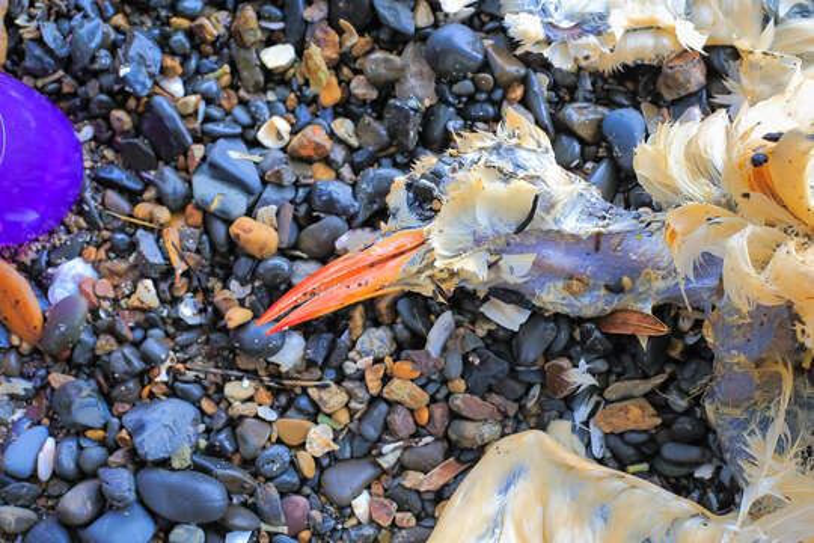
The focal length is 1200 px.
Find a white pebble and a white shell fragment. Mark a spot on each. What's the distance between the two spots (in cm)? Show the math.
White pebble: at (70, 278), depth ≈ 37.1 cm
White shell fragment: at (505, 314), depth ≈ 36.1 cm
Offset in the image plane ≈ 13.4 cm
Depth offset = 37.1 − 36.1 = 1.0 cm
Straight-line distance = √(offset in the image plane² + depth offset²) = √(13.4² + 1.0²) = 13.4 cm
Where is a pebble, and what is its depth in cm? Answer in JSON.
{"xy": [183, 495], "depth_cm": 34.9}
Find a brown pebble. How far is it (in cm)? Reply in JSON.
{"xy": [627, 417], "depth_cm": 36.0}
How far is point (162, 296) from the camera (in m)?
0.371
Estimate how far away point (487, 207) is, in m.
0.325
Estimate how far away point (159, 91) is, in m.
0.379
